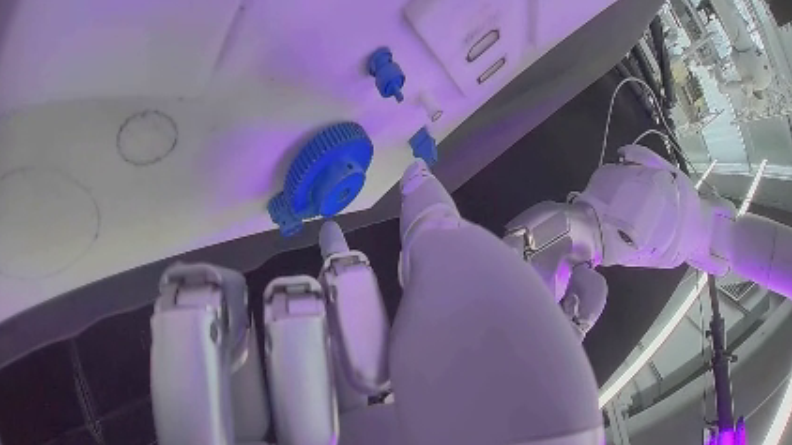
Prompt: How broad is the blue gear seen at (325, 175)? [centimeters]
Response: About 4.1 centimeters across.

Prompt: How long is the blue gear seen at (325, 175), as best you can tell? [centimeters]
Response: I'd say 7.6 centimeters.

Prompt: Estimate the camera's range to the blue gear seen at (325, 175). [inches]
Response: I'd say 5.4 inches.

